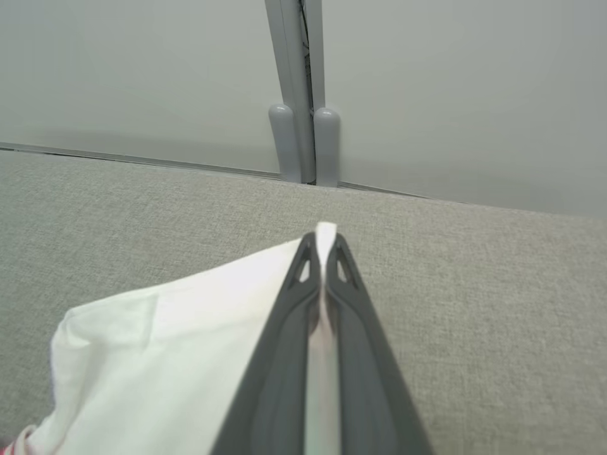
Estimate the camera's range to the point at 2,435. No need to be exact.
Around 14 centimetres.
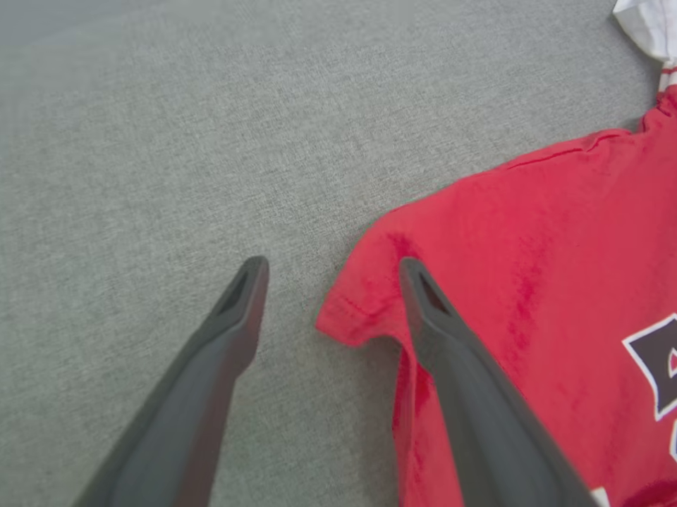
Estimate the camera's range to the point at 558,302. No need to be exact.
Around 16 centimetres.
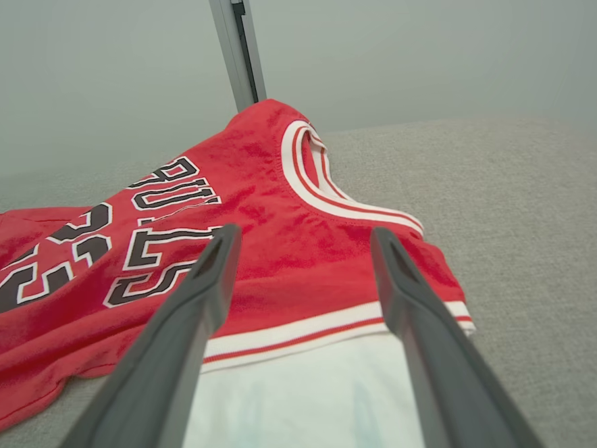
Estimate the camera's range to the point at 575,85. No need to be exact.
Around 59 centimetres.
